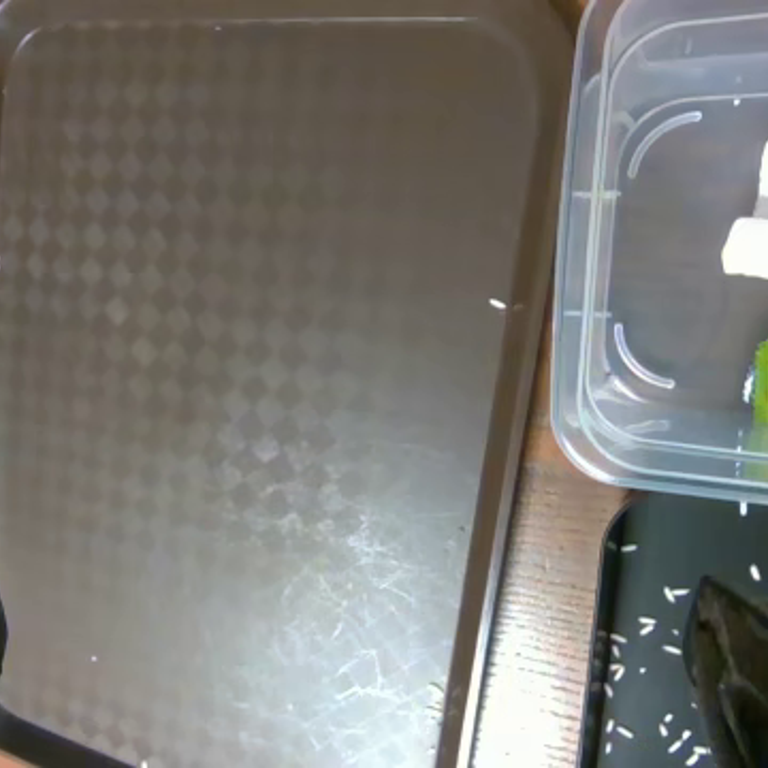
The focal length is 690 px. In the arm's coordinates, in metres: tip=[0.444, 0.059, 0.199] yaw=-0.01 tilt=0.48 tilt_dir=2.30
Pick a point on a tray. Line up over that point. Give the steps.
Tray: at (259, 201)
Where the gripper would land: (499, 429)
Gap right in the picture ≈ -0.109 m
Gap up in the picture ≈ 0.098 m
Picture right, in the arm's axes = (cos(yaw), sin(yaw)) = (cos(-0.01), sin(-0.01)) = (1.000, -0.010)
Picture up, in the arm's axes = (-sin(yaw), cos(yaw)) = (0.010, 1.000)
Move = gap right * picture right + gap up * picture up = -0.109 * (1.000, -0.010) + 0.098 * (0.010, 1.000) = (-0.108, 0.099) m
Target = tip + move = (0.444, 0.059) + (-0.108, 0.099) = (0.336, 0.158) m
Length of the move = sqrt((-0.108)^2 + 0.099^2) = 0.147 m
Lined up to begin with (within 0.02 m)? 0.147 >= 0.02, so no
